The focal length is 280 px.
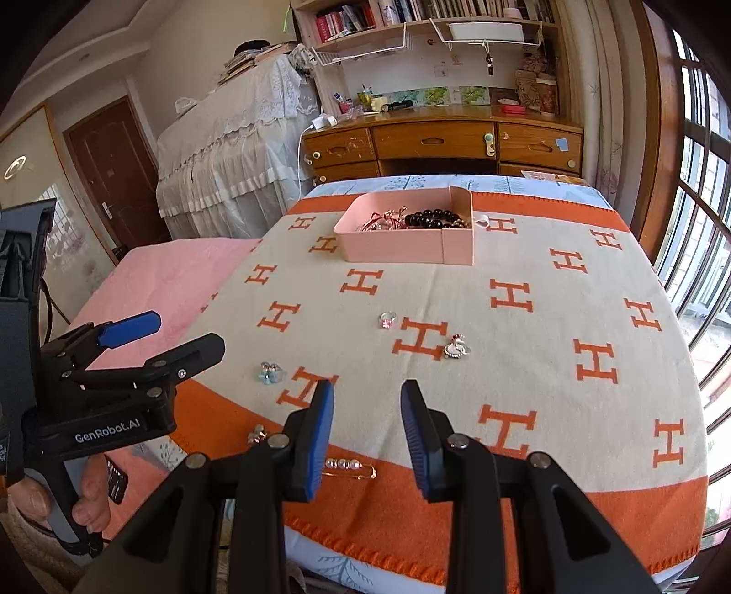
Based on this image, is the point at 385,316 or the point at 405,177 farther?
the point at 405,177

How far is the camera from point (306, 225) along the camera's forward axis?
0.486 metres

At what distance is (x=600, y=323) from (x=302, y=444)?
29.3cm

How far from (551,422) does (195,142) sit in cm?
208.4

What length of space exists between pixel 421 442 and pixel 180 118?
2.390 m

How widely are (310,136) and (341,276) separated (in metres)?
1.049

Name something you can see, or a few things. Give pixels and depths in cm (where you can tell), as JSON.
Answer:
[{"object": "pink-stone ring", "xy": [389, 320]}, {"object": "pearl pin", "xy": [349, 467], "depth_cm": 18.9}, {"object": "silver charm", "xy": [457, 348], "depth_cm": 23.7}, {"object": "pink box", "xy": [402, 246], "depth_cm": 32.6}, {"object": "pale flower brooch", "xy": [256, 433]}]

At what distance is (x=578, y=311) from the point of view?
9.01 inches

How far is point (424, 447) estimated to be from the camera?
7.6 cm

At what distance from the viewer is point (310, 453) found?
0.241 feet

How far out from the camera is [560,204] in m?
0.370

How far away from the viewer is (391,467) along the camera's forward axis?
7.21 inches

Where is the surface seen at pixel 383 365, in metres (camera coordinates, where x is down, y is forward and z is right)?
(0.045, 0.248, 0.015)

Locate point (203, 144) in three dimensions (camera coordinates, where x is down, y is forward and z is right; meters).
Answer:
(-1.064, 1.282, -1.015)

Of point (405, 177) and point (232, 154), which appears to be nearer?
point (405, 177)

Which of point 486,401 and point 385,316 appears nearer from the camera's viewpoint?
point 486,401

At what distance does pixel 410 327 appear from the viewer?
0.271 meters

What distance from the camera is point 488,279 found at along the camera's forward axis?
0.952 ft
